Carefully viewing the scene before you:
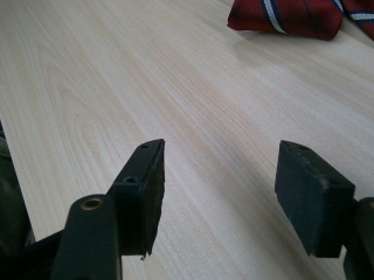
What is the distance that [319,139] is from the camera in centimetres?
13.3

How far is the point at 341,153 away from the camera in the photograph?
0.127m

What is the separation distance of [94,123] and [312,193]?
0.171 meters

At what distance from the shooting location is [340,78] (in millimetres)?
140

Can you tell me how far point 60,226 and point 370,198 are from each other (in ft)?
0.598

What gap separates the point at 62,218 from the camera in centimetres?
18.0

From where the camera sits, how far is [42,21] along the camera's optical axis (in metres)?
0.288

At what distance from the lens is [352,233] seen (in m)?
0.065

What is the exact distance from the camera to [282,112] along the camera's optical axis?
0.146m

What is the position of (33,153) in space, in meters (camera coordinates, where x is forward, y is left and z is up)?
(0.216, 0.128, -0.011)

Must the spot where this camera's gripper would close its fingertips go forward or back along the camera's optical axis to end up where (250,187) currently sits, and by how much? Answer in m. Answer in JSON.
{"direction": "forward", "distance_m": 0.027}

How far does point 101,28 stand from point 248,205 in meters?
0.210

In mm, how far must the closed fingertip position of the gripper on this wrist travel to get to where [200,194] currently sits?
44

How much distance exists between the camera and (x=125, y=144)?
0.182 metres

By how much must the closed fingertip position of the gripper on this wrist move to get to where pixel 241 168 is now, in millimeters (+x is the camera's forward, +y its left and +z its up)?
(32, -18, -10)

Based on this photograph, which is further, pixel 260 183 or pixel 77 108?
pixel 77 108

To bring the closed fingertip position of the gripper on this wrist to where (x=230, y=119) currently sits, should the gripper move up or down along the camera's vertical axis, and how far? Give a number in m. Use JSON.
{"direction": "up", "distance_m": 0.019}

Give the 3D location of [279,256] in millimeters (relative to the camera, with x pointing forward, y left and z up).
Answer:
(122, -45, -57)

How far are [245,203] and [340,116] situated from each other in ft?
0.228

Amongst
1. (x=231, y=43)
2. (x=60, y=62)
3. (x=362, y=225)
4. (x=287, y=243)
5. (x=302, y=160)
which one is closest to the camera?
(x=362, y=225)

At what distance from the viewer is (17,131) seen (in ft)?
0.768

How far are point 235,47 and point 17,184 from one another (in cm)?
27.3

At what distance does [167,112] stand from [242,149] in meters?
0.060

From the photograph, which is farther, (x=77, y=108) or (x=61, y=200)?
(x=77, y=108)

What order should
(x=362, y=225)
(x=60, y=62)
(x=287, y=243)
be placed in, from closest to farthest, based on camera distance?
(x=362, y=225) < (x=287, y=243) < (x=60, y=62)

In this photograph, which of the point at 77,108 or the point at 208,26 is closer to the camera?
the point at 208,26

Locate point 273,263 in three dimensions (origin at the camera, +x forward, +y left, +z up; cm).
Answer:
(12.1, -4.2, -6.0)
